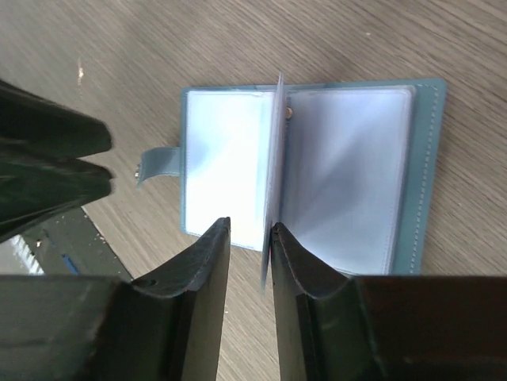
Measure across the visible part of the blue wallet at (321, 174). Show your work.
Real size ~ 17.9 cm
Opposite edges: (139, 170), (433, 177)
Size in the image = sqrt((433 - 139)**2 + (177 - 170)**2) = 294 px
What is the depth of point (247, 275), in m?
0.212
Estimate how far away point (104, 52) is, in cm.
25.3
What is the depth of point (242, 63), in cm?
19.5
